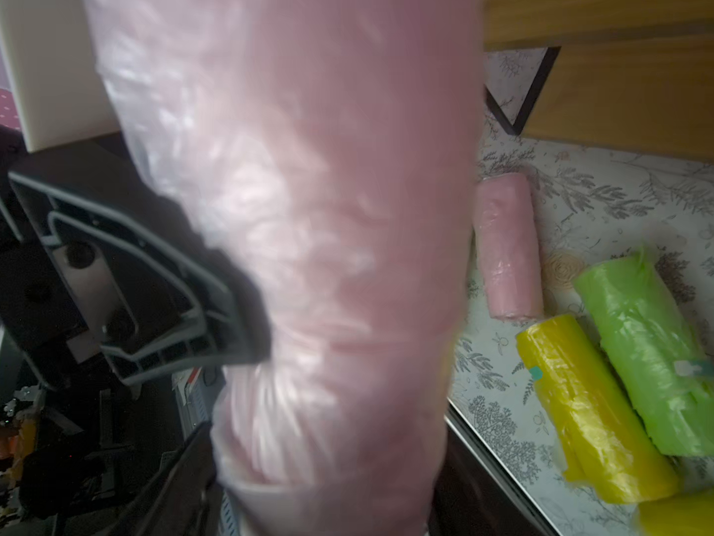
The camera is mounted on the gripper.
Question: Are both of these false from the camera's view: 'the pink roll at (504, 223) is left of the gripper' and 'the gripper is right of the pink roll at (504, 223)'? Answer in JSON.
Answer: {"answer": "yes"}

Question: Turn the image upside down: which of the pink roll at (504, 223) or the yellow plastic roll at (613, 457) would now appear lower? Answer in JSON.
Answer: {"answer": "the pink roll"}

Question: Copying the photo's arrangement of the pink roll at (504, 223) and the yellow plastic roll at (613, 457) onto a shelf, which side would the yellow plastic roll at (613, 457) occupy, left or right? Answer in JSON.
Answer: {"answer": "right"}

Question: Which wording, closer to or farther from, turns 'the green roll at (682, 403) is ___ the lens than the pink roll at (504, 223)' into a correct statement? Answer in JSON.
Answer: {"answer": "closer to"}

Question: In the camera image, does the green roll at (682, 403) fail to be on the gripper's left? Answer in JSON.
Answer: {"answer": "yes"}

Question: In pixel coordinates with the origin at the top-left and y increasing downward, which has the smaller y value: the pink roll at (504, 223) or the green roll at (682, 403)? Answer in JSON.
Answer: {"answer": "the pink roll"}

